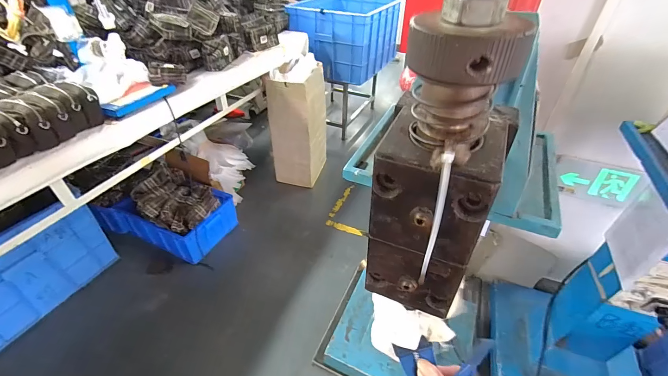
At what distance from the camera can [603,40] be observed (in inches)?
31.90

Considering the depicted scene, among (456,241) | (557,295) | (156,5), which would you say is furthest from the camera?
(156,5)

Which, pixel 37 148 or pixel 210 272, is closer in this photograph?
pixel 37 148

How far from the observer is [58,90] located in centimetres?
94.1

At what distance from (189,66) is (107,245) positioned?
944 mm

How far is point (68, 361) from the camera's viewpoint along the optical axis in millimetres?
1227

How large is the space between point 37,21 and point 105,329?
1232mm

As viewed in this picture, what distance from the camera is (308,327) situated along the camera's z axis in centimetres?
121.7

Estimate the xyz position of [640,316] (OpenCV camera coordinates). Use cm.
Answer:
(80.1, 33.7, 82.0)

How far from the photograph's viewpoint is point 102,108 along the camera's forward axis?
3.367 ft

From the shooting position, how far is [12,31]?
1001mm

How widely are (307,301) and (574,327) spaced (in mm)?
898

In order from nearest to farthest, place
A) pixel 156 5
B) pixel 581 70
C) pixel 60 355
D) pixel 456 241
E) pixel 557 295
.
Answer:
pixel 456 241
pixel 581 70
pixel 557 295
pixel 60 355
pixel 156 5

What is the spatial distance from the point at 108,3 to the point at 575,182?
1.790 meters

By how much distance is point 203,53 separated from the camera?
1.401 m

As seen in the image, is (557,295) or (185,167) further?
(185,167)

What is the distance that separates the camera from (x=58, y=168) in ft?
3.035

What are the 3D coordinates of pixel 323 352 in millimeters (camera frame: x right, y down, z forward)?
(-41, 617, 1174)

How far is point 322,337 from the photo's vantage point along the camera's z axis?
1.204 m

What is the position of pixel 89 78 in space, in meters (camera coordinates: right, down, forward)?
(-0.854, -0.381, 1.095)

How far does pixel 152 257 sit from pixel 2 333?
22.63 inches

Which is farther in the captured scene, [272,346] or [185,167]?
[185,167]

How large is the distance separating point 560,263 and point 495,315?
0.998 feet
